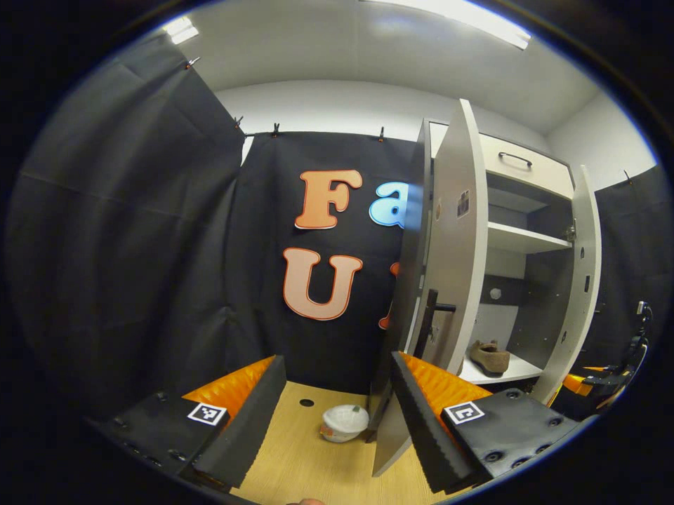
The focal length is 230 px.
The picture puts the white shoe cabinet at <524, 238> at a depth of 19 in.
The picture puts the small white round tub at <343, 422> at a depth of 19 in.
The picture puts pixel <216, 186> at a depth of 30 in.
